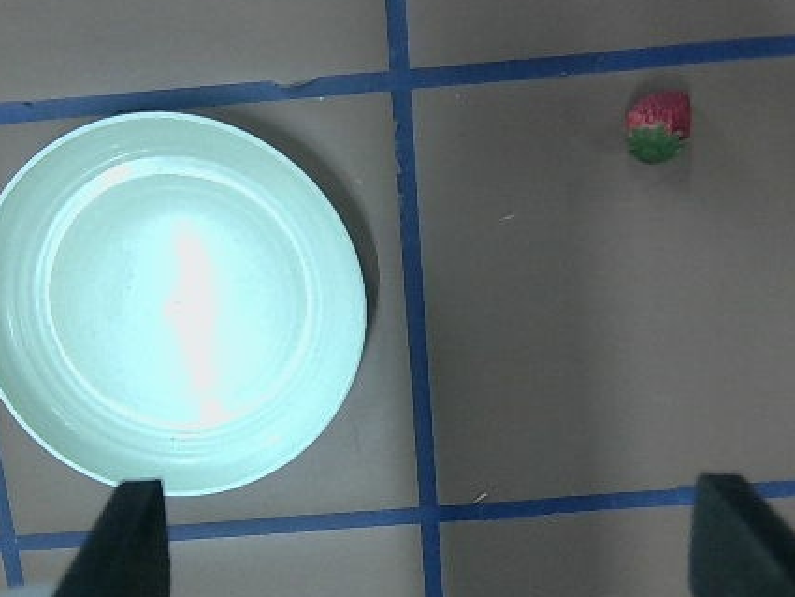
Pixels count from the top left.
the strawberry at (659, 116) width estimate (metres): 0.03
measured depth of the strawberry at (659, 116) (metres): 0.41
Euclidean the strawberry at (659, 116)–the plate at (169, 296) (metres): 0.26
